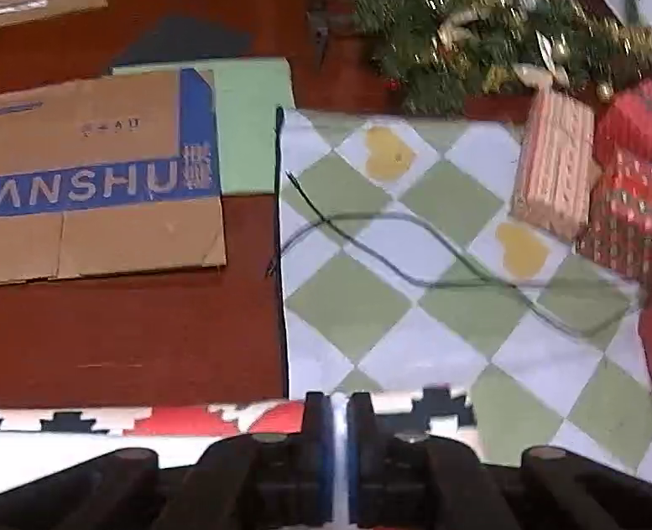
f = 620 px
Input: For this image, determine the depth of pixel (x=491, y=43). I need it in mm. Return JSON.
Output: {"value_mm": 1093}
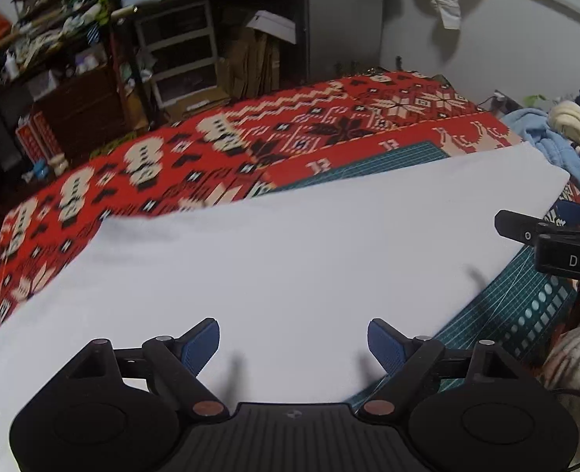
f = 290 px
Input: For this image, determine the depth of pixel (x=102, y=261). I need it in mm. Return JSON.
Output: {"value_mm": 252}
